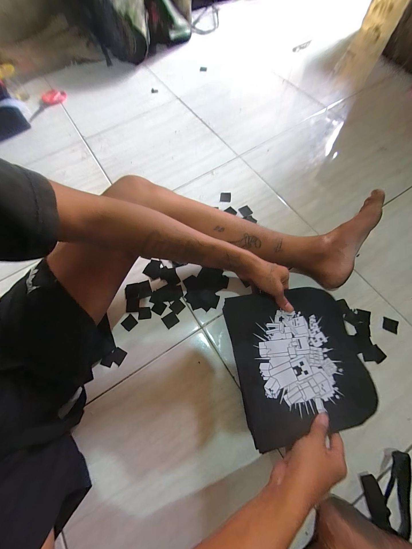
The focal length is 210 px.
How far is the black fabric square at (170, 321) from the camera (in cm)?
49.7
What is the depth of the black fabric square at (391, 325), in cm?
47.0
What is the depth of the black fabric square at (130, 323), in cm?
49.8
